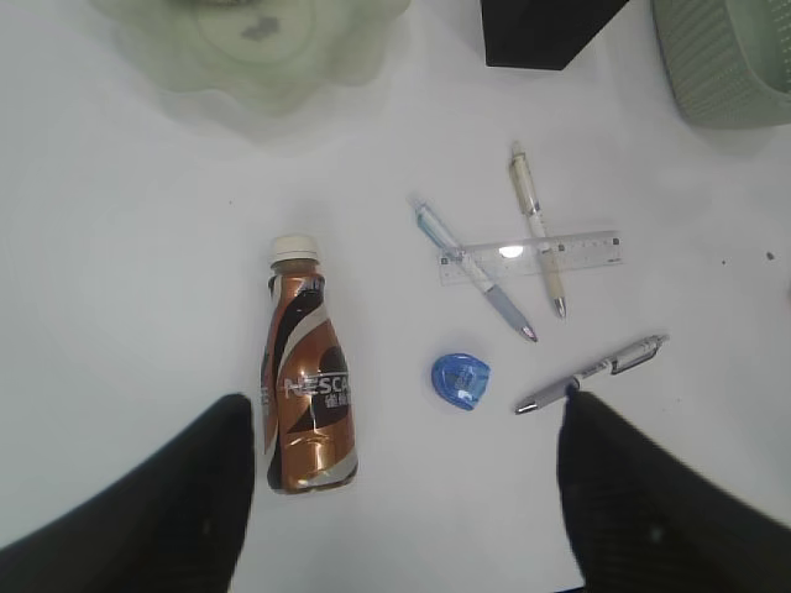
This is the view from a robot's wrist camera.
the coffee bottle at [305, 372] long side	16.1 cm.
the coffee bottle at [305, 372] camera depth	37.8 cm.
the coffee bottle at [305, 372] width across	5.3 cm.
